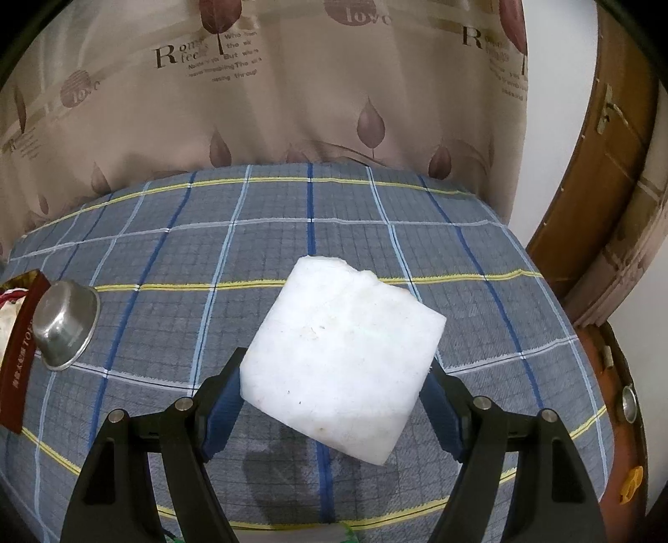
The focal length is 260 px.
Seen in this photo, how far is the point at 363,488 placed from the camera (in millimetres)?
133

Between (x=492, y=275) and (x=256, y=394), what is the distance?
30.6 centimetres

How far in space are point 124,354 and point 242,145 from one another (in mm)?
363

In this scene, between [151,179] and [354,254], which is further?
[151,179]

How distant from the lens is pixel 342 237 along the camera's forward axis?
12.21 inches

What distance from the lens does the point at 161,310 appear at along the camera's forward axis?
8.72 inches

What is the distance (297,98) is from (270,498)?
0.488m

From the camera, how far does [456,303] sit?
25.1cm

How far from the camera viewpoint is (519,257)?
305mm

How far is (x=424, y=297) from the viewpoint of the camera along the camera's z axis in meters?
0.254

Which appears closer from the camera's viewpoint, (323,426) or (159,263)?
(323,426)

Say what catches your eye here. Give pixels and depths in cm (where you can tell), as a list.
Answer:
- wooden door (606,188)
- white foam block (342,355): 9.0 cm
- bowl (63,326)

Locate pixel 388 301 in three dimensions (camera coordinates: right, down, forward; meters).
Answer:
(0.022, 0.007, 0.100)

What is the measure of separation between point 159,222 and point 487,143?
593mm

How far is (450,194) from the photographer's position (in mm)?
423

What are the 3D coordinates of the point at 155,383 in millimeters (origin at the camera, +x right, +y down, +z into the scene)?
(-152, 85, 171)

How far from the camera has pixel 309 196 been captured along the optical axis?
0.367 meters

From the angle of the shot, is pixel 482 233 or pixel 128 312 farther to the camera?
pixel 482 233
